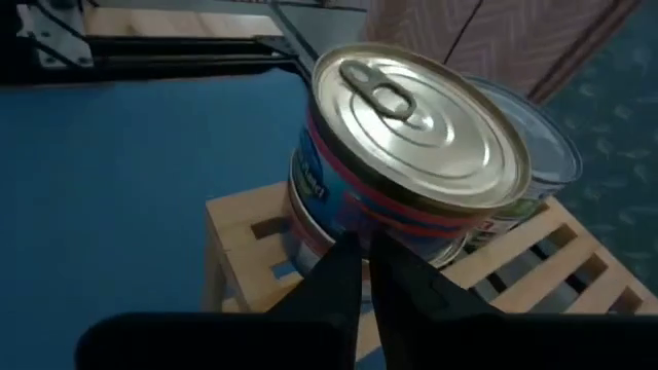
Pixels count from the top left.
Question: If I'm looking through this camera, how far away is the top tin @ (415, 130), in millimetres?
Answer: 119 millimetres

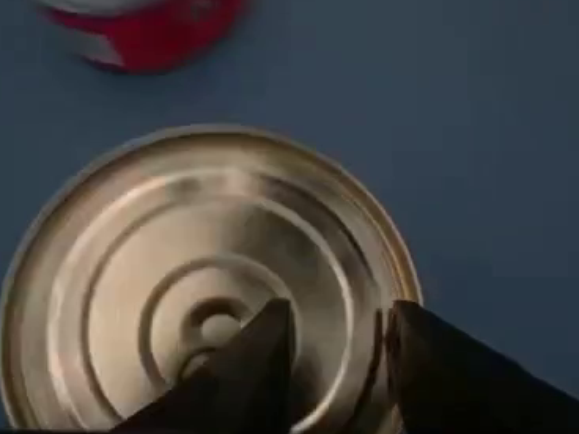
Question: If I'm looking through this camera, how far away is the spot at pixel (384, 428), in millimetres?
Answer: 101 millimetres

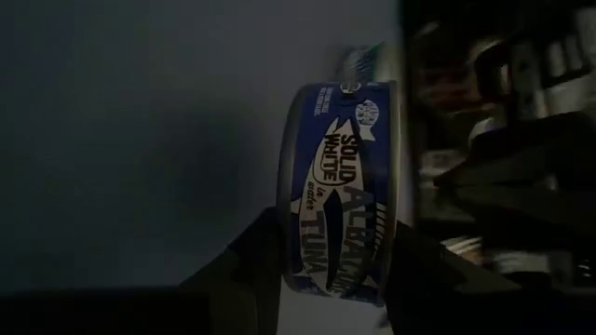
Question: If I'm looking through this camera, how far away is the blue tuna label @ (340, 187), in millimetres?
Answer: 82 millimetres

